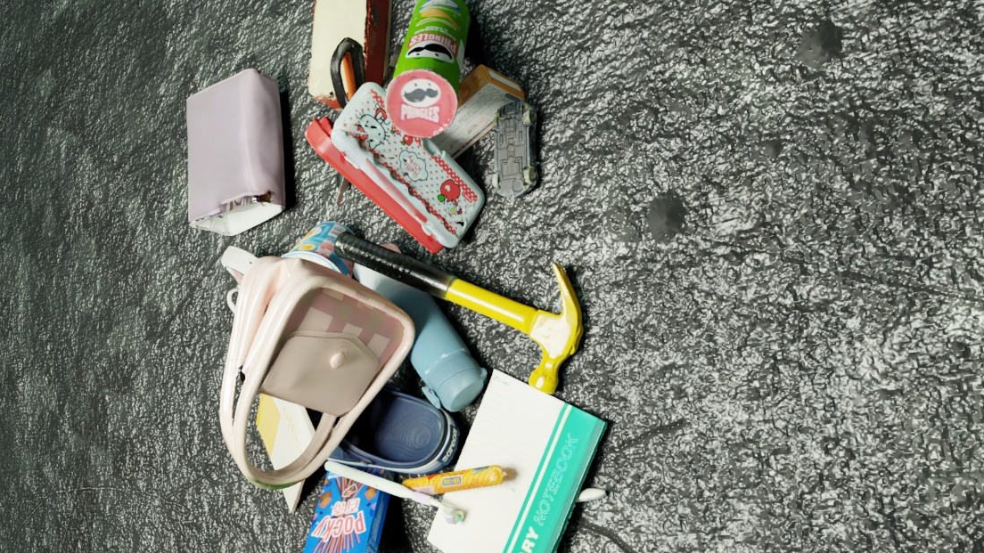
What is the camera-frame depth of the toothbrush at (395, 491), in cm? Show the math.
Edges: (326, 462), (463, 519)
Physical size parallel to the image plane ≈ 16.7 cm
Apparent size = sqrt((463 - 326)^2 + (519 - 462)^2) = 148 px
Focal length ≈ 820 px
Depth = focal length * physical size / apparent size = 820 * 16.7 / 148 = 92.5 cm
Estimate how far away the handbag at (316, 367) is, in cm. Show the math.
Edges: (284, 256), (284, 487)
Physical size parallel to the image plane ≈ 24.1 cm
Apparent size = 487 - 256 = 231 px
Depth = focal length * physical size / apparent size = 820 * 24.1 / 231 = 85.5 cm
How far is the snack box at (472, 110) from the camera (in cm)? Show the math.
Edges: (435, 144), (507, 77)
Physical size parallel to the image plane ≈ 11.1 cm
Apparent size = sqrt((507 - 435)^2 + (144 - 77)^2) = 98 px
Depth = focal length * physical size / apparent size = 820 * 11.1 / 98 = 92.9 cm
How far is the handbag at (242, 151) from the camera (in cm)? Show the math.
Edges: (234, 74), (237, 233)
Physical size parallel to the image plane ≈ 22.6 cm
Apparent size = sqrt((237 - 234)^2 + (233 - 74)^2) = 159 px
Depth = focal length * physical size / apparent size = 820 * 22.6 / 159 = 116.6 cm
